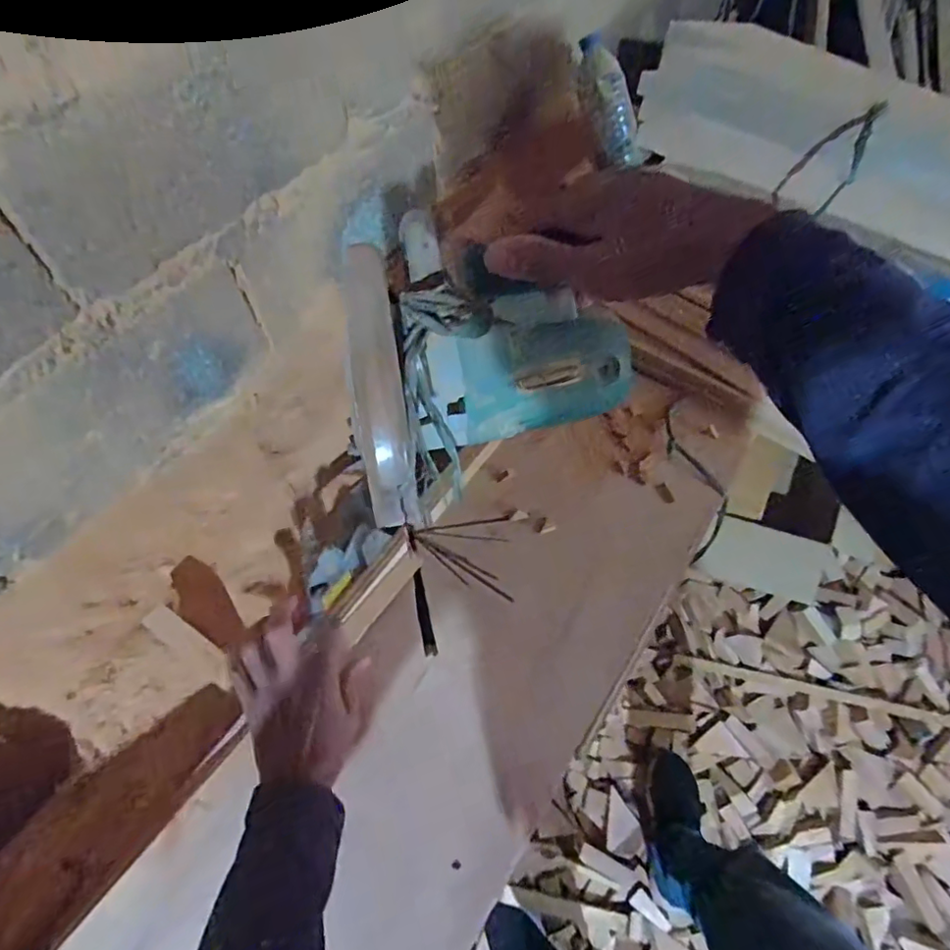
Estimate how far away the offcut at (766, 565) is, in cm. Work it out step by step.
Endpoints: (710, 544), (823, 579)
Actual size ≈ 28.1 cm
Size in the image = √((823 - 710)² + (579 - 544)²) = 118 px
Focal length ≈ 580 px
Distance from the camera = focal length · actual size / size in the image = 580 · 28.1 / 118 = 138.1 cm
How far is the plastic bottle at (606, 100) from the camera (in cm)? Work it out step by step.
Endpoints: (590, 34), (626, 166)
Actual size ≈ 20.6 cm
Size in the image = √((626 - 590)² + (166 - 34)²) = 137 px
Distance from the camera = focal length · actual size / size in the image = 580 · 20.6 / 137 = 87.2 cm
